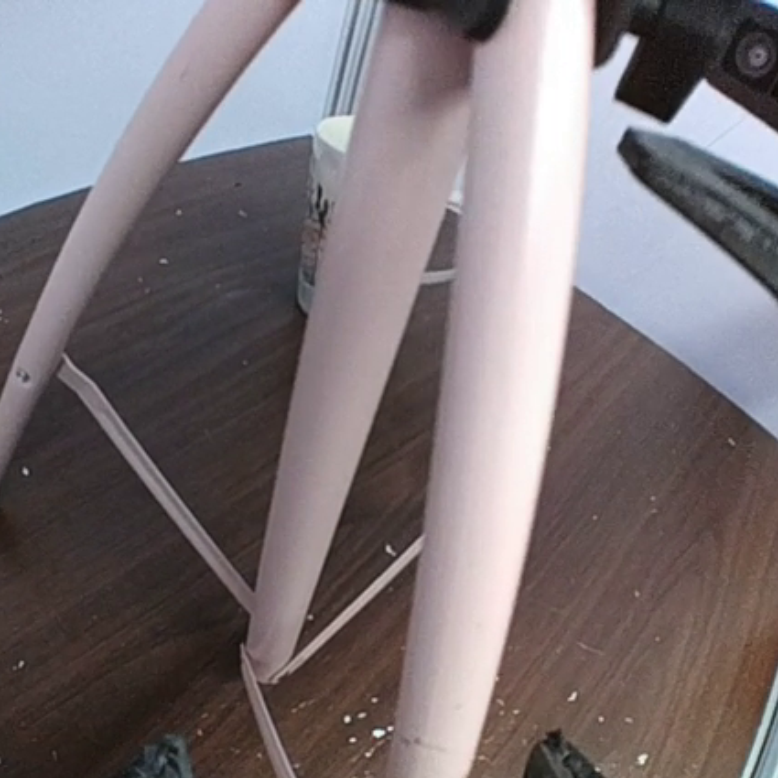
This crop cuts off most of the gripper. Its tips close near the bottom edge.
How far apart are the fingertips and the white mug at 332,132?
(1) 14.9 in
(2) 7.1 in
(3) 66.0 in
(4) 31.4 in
1

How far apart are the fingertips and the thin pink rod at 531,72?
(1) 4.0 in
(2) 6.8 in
1

